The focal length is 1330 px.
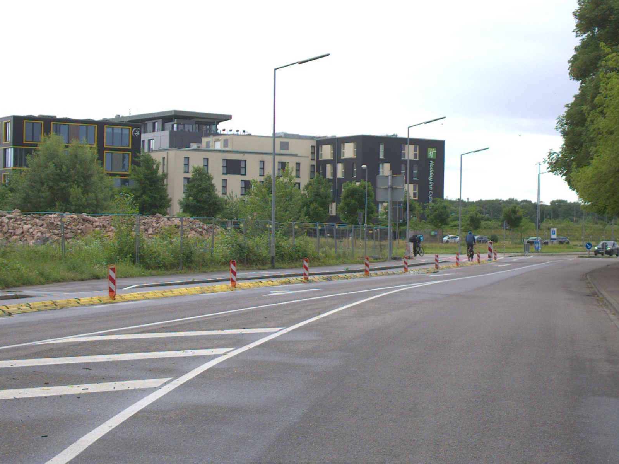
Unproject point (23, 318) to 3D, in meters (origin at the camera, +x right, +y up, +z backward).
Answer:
(-4.54, -1.37, -21.03)

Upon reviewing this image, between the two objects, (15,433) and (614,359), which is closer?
(15,433)

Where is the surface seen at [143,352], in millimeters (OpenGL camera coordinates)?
(-1932, -1396, -15389)

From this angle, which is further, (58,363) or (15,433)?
(58,363)

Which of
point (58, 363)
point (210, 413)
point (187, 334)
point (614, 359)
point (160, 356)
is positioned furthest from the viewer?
point (187, 334)

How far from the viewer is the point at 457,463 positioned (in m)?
9.03

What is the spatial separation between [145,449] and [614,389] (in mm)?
6076

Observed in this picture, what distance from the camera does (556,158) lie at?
53.4 meters

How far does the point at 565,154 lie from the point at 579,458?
44404mm

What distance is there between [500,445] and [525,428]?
2.59 feet

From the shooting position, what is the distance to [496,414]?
11.5 meters

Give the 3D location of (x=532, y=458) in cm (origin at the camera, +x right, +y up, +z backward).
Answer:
(158, -159, -938)

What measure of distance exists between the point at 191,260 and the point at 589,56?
25.2m

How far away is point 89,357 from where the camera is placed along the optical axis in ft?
48.3

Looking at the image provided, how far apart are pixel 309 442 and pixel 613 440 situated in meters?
2.55

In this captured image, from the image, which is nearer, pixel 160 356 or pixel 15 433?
pixel 15 433

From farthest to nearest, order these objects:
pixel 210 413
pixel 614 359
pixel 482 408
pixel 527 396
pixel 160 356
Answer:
pixel 614 359 > pixel 160 356 > pixel 527 396 > pixel 482 408 > pixel 210 413

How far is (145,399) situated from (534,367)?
571 centimetres

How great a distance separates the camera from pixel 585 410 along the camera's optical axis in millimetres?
11940

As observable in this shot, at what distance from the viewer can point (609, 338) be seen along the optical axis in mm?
20180

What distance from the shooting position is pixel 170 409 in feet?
35.7

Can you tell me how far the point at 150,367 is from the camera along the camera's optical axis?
1404 centimetres

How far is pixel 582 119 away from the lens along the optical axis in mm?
51460
